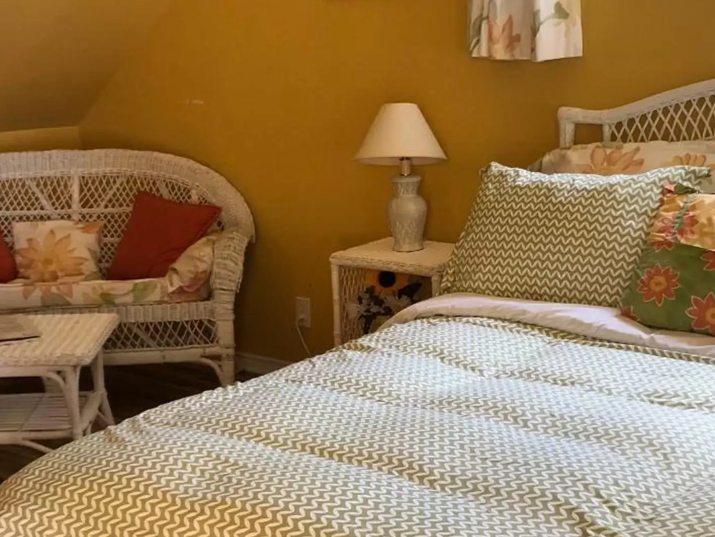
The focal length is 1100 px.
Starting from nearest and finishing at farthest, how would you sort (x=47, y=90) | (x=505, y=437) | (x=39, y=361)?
(x=505, y=437) → (x=39, y=361) → (x=47, y=90)

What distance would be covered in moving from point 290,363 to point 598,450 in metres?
2.49

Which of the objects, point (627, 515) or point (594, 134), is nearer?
point (627, 515)

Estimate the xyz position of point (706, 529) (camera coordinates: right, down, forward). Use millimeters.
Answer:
(526, 392, 1608)

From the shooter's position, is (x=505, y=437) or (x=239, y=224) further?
(x=239, y=224)

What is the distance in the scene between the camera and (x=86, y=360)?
10.2ft

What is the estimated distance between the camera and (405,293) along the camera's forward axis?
3.61 metres

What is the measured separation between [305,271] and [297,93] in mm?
663

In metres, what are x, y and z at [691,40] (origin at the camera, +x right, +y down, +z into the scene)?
(0.96, -0.66, 3.11)

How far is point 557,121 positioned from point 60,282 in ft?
6.11

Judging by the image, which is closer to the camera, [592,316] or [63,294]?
[592,316]

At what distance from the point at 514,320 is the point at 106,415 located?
1550 millimetres

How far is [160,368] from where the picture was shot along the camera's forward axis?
4.54m

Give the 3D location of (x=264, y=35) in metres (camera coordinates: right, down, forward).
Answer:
(-0.34, -0.85, 4.12)

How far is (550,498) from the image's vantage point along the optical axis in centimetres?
173

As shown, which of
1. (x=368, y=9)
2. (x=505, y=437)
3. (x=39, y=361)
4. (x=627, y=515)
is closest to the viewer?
(x=627, y=515)

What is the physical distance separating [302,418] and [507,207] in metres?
1.01

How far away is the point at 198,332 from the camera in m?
3.97

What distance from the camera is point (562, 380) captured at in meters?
2.30

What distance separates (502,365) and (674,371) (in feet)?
1.23

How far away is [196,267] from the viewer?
12.8ft

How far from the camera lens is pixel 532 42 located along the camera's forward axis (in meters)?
3.26

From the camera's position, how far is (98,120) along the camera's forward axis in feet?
15.6
